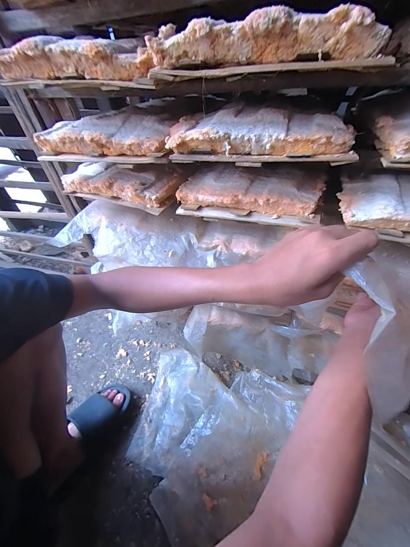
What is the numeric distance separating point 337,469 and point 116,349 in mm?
689

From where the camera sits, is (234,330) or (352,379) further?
(234,330)

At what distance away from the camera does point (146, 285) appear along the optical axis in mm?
273

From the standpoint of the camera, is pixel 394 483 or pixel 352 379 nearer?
pixel 352 379

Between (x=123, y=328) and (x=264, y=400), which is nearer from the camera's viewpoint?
(x=264, y=400)

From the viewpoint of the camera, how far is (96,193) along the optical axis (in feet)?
1.363

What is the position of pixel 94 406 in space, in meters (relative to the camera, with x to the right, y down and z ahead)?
(-0.288, 0.345, 0.558)

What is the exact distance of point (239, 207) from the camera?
1.110ft

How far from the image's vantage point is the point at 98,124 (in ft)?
1.177

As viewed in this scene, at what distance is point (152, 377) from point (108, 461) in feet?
0.676

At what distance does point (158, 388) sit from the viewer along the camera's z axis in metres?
0.622

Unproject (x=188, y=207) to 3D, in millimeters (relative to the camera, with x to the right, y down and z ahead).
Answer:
(-30, -116, 374)

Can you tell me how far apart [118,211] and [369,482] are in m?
0.722

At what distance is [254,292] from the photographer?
0.213 m

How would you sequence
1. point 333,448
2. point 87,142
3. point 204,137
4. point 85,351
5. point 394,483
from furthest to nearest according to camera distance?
1. point 85,351
2. point 394,483
3. point 87,142
4. point 204,137
5. point 333,448

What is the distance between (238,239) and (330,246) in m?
0.226

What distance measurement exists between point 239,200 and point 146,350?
0.584m

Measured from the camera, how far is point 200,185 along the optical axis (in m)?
0.365

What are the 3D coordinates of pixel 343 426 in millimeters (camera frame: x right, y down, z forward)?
(131, 145, 203)

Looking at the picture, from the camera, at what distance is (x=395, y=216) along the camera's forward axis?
259 mm

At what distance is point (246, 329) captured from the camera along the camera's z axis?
1.791 feet

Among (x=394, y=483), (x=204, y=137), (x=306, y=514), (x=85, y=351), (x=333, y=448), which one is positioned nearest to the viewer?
(x=306, y=514)

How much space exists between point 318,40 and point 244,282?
0.733 feet
